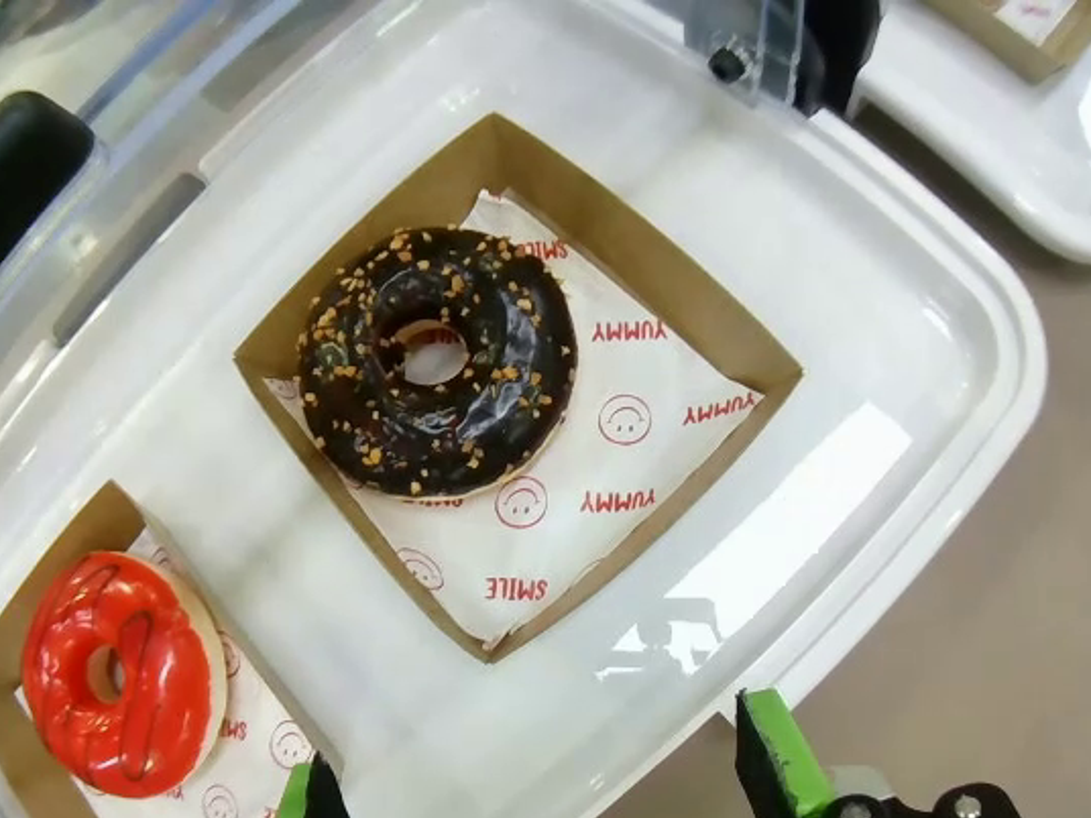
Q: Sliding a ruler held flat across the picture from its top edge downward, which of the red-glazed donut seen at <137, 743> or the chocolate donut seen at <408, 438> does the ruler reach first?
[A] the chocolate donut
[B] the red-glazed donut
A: A
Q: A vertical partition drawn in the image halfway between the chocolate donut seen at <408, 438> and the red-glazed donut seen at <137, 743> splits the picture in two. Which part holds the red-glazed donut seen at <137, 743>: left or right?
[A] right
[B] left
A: B
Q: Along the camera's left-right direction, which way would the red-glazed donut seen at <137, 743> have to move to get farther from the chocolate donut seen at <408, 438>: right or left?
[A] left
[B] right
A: A
